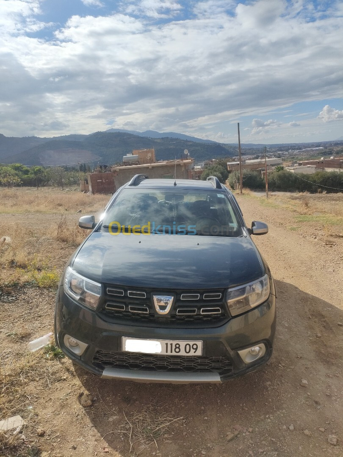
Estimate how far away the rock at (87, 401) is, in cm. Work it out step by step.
Edges: (85, 392), (85, 407)
Physical size: about 11.4 cm
Size in pixels = 407 - 392 = 15 px
Focal length: about 300 px
Depth = focal length * physical size / size in pixels = 300 * 11.4 / 15 = 228.0 cm
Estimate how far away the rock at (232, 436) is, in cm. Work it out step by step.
Edges: (225, 440), (239, 430)
Physical size: about 11.2 cm
Size in pixels = sqrt((239 - 225)^2 + (440 - 430)^2) = 17 px
Depth = focal length * physical size / size in pixels = 300 * 11.2 / 17 = 197.6 cm
